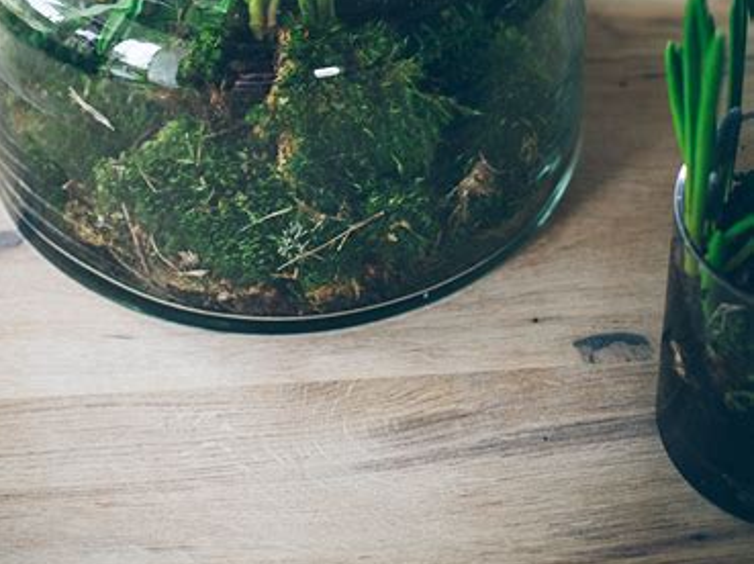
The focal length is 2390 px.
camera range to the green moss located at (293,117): 864 millimetres.
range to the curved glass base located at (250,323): 912 millimetres.
